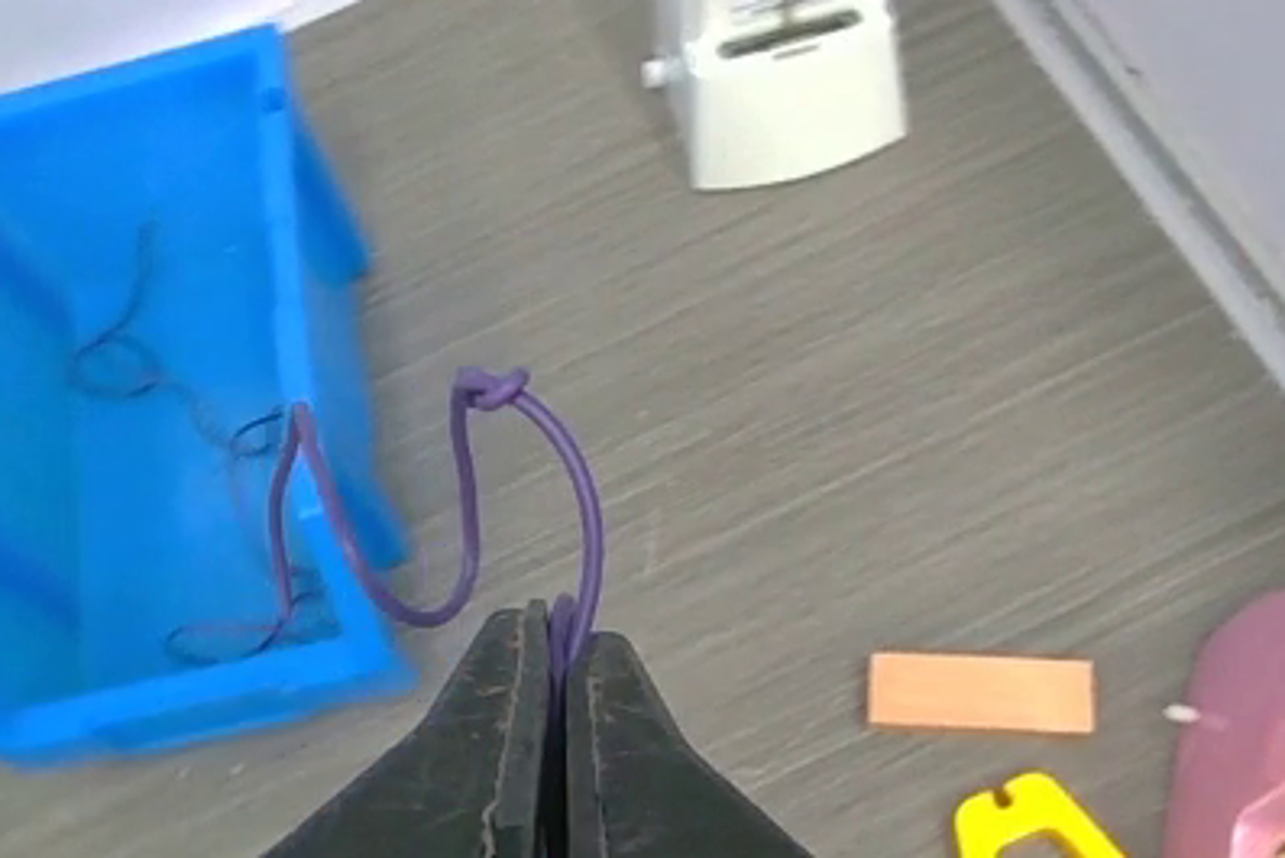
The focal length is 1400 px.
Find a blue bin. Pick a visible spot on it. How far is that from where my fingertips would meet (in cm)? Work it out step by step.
Where the fingertips would meet: at (555, 658), depth ≈ 14.9 cm
Blue bin: at (134, 250), depth ≈ 60.0 cm
Forward = object depth − fingertip depth = 60.0 − 14.9 = 45.1 cm
Right of the fingertips ≈ -19.0 cm
Down from the fingertips ≈ -12.4 cm
Distance = √(forward² + right² + down²) = √(45.1² + (-19.0)² + (-12.4)²) = 50.5 cm
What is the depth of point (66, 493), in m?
0.573
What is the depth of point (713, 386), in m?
0.559
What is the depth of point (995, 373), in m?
0.542
